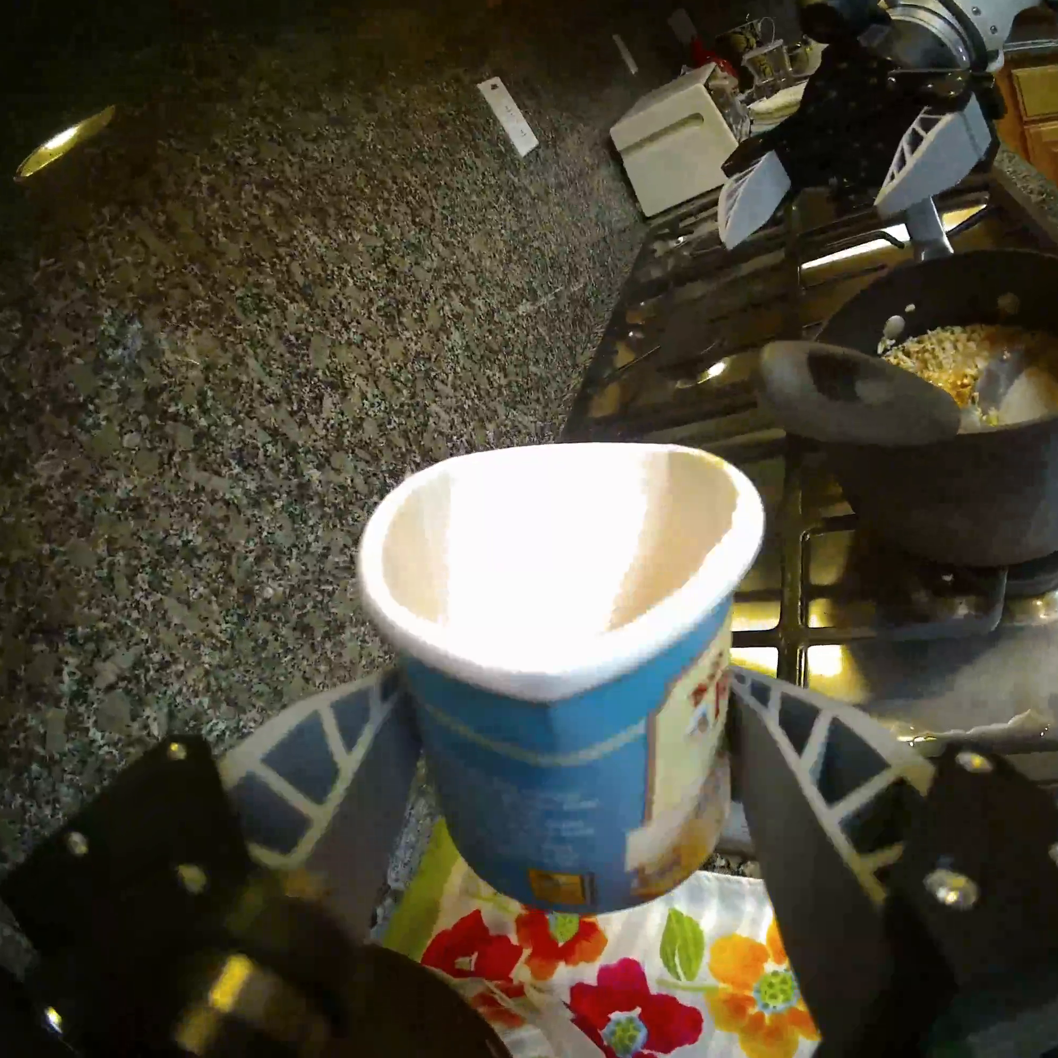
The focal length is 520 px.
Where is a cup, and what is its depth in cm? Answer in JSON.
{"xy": [547, 585], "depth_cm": 14.7}
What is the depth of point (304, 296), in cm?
38.1
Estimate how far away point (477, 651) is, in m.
0.07
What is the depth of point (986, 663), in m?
0.24
